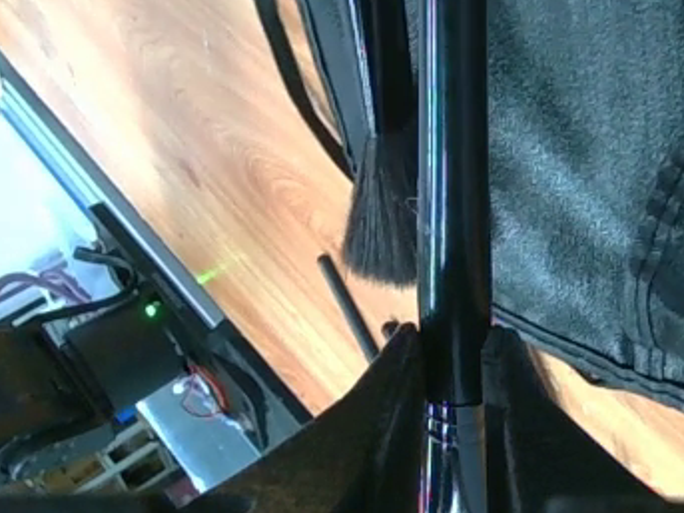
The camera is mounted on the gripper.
the thin black brush seen at [453, 140] distance from lens ... 0.122 m.
range to the point at [54, 160] ... 0.691 m.
spatial distance the thin black brush seen at [453, 140] to the point at [475, 156] ... 0.004 m.
